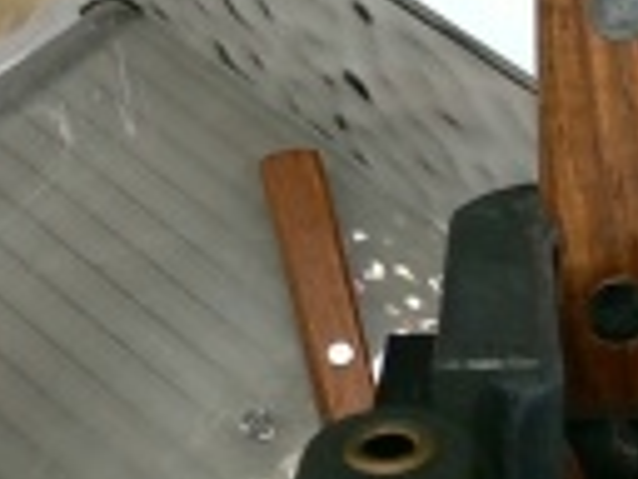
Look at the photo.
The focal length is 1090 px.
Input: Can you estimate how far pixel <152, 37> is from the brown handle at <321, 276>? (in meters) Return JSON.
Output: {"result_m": 0.098}
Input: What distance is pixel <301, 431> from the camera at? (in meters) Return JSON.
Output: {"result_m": 0.268}
